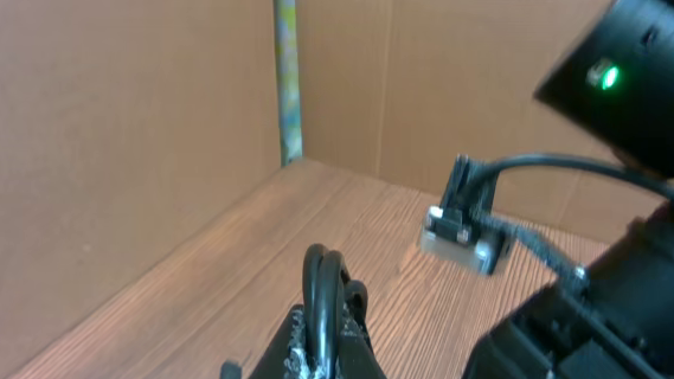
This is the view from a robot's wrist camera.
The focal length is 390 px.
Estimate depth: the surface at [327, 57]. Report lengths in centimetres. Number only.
82.7
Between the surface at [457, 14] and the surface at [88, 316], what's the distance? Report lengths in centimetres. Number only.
77.5
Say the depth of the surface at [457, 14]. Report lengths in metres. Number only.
0.660
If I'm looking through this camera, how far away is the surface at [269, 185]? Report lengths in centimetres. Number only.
89.7
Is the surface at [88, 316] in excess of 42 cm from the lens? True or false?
true
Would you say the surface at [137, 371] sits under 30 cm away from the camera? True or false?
false
